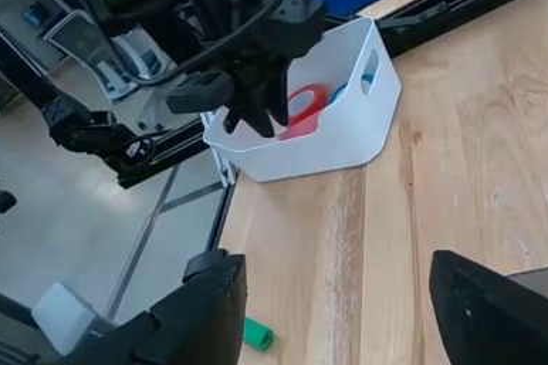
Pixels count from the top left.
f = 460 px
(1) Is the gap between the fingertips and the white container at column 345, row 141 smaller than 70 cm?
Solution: Yes
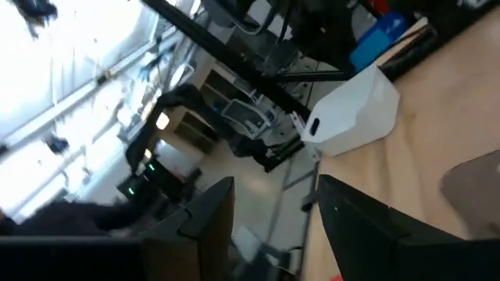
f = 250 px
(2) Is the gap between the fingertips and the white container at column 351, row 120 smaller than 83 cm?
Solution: Yes
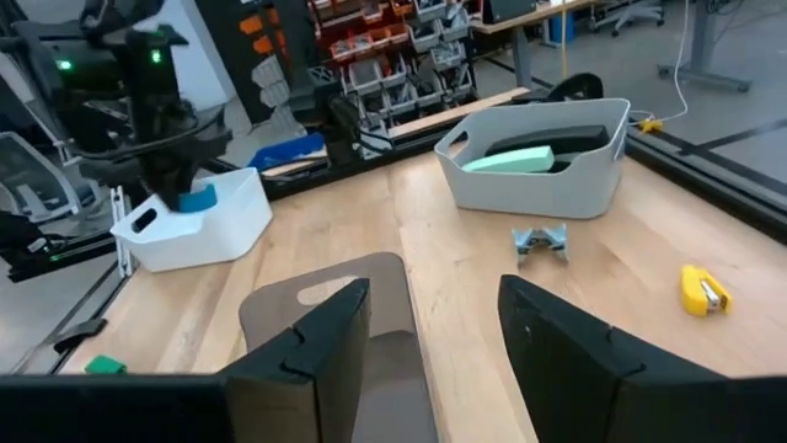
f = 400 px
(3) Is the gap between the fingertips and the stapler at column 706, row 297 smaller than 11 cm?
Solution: No
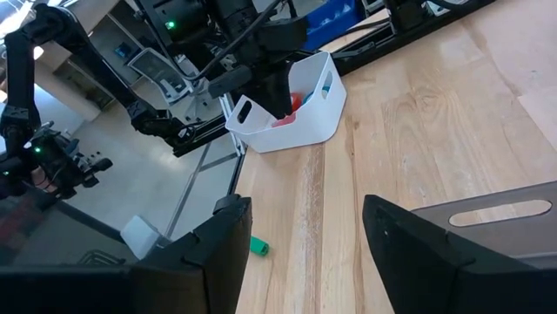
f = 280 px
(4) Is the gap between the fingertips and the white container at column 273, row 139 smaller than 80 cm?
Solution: Yes
